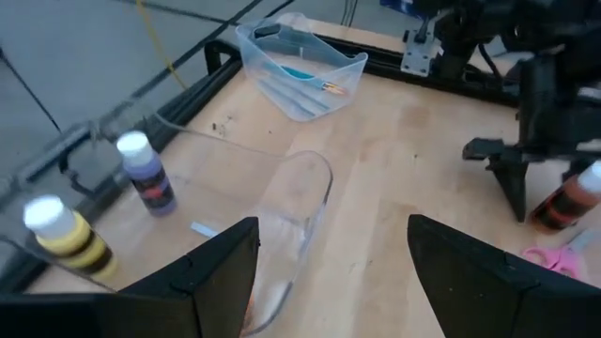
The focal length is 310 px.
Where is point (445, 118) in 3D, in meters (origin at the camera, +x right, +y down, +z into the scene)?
(0.234, -0.087, 0.496)

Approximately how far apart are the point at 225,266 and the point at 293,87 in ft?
1.271

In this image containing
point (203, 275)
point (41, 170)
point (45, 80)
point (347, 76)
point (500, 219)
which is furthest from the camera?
point (45, 80)

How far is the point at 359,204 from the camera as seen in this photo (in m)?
0.378

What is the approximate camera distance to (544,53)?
0.350 metres

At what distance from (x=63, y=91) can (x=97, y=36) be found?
694 millimetres

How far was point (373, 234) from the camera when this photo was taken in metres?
0.351

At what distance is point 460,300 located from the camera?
0.076 meters

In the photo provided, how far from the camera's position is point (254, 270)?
99mm

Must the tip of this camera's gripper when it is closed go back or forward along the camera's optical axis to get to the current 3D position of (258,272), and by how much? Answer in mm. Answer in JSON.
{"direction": "forward", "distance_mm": 206}

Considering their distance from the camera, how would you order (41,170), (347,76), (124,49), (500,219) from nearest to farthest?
(41,170)
(500,219)
(347,76)
(124,49)

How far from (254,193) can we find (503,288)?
335 millimetres

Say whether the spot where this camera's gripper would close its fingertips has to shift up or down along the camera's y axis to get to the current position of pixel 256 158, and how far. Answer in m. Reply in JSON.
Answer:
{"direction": "up", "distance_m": 0.038}

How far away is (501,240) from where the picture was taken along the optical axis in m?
0.354

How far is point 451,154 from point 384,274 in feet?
0.737

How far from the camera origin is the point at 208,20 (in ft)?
8.189

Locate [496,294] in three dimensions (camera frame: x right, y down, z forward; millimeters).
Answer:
(41, 26, 64)

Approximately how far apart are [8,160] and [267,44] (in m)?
1.601

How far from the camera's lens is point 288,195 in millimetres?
382

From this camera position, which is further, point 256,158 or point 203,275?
point 256,158

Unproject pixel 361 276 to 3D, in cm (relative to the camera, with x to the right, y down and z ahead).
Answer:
(6.1, 11.0, 31.8)

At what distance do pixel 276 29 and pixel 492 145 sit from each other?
42.1cm

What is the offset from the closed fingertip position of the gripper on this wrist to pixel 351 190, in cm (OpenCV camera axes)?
(5.3, 0.4, 28.3)

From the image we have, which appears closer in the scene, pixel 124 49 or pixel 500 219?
pixel 500 219

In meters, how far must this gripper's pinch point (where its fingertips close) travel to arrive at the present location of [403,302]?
0.241

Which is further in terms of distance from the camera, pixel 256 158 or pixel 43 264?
pixel 256 158

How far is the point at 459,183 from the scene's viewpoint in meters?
0.408
